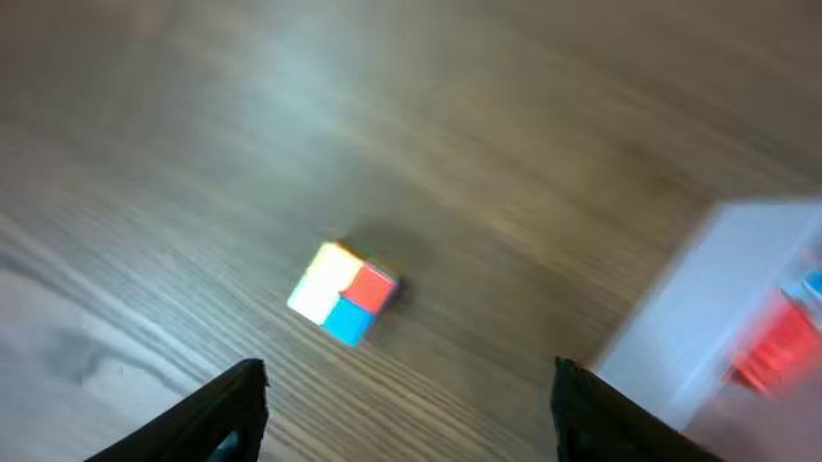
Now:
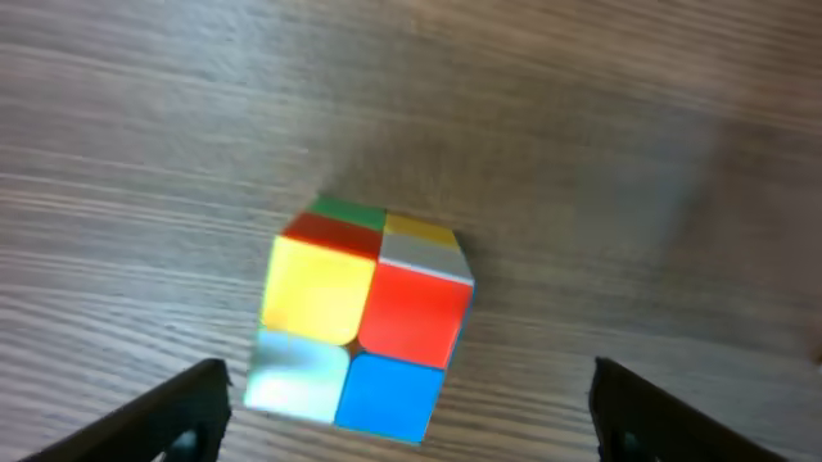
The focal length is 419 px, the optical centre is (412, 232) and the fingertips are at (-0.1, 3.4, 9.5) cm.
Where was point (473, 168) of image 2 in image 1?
[419, 252]
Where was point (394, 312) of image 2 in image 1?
[361, 284]
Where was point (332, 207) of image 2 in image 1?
[350, 242]
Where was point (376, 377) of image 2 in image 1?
[346, 310]
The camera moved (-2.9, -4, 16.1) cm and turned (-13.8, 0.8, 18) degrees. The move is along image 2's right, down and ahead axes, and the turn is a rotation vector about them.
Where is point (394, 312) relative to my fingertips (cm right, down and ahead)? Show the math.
Match in image 1: (361, 284)
Lens distortion: small
Without the rotation = (361, 284) rotated by (13.8, -0.8, -18) degrees = (358, 198)
Disparity in y = 198 - 312 = -114 px
Pixels from centre = 198 - 232 = -34 px
Depth = (focal length × move down - pixels from centre × move ahead) / disparity = (419 × (-4) - (-34) × 16.1) / (-114) = (-1676 - (-547.4)) / (-114) = -1128.6 / (-114) = 9.9 cm
Right of the camera = (x - centre x) × depth / focal length = (394 - 412) × 9.9 / 419 = -0.4 cm
Down from the camera = (y - centre y) × depth / focal length = (312 - 232) × 9.9 / 419 = 1.9 cm
Offset = (right, down, depth) - fingertips = (-0.4, 1.9, 9.9) - (-0.1, 3.4, 9.5) = (-0.3, -1.5, 0.4) cm
If I closed now, would that point be between the fingertips? maybe
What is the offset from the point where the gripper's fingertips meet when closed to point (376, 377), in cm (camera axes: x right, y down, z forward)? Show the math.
Match in image 1: (346, 310)
Lens distortion: small
Without the rotation = (346, 310) rotated by (13.8, -0.8, -18) degrees = (353, 227)
Disparity in y = 227 - 377 = -150 px
Pixels from centre = 227 - 232 = -5 px
Depth = (focal length × move down - pixels from centre × move ahead) / disparity = (419 × (-4) - (-5) × 16.1) / (-150) = (-1676 - (-80.5)) / (-150) = -1595.5 / (-150) = 10.6 cm
Right of the camera = (x - centre x) × depth / focal length = (376 - 412) × 10.6 / 419 = -0.9 cm
Down from the camera = (y - centre y) × depth / focal length = (377 - 232) × 10.6 / 419 = 3.7 cm
Offset = (right, down, depth) - fingertips = (-0.9, 3.7, 10.6) - (-0.1, 3.4, 9.5) = (-0.8, 0.3, 1.1) cm
If I closed now, would that point be between the fingertips? maybe
